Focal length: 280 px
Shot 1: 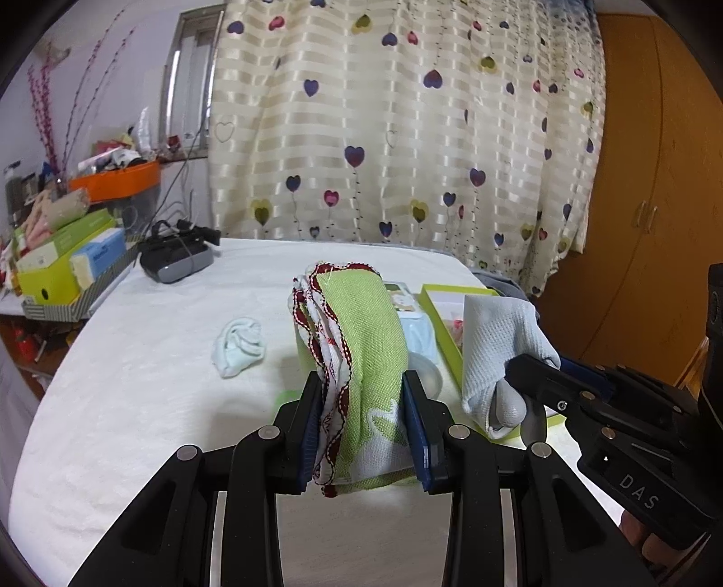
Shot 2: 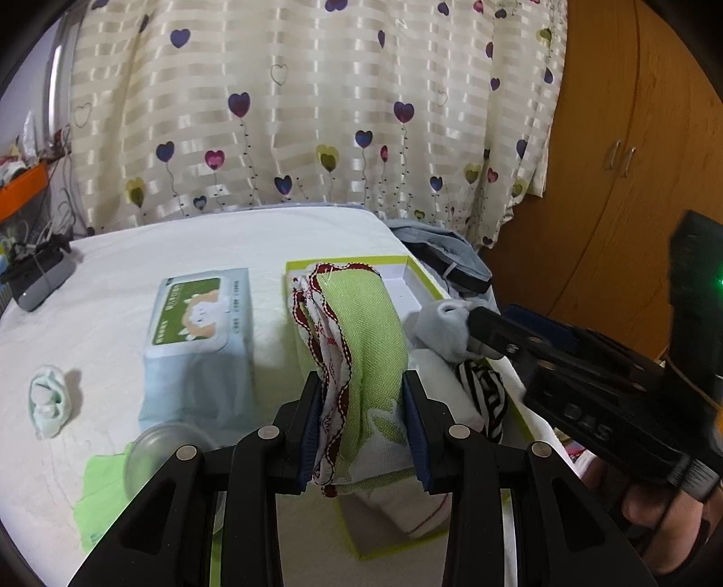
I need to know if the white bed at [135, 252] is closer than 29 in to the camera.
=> yes
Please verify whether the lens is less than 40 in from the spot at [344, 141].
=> yes
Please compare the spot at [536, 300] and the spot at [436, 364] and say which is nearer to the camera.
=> the spot at [436, 364]
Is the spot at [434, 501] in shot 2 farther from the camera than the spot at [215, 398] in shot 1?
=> no
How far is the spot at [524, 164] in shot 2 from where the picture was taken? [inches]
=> 27.2 in
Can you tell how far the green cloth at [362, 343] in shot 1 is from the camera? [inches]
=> 4.7 in
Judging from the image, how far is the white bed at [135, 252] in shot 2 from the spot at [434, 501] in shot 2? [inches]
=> 19.0 in
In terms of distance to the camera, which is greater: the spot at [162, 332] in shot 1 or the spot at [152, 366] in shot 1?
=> the spot at [162, 332] in shot 1
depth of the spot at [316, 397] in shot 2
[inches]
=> 3.9 in
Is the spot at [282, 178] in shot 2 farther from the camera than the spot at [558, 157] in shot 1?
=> no
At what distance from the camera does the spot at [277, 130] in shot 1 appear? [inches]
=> 22.9 in
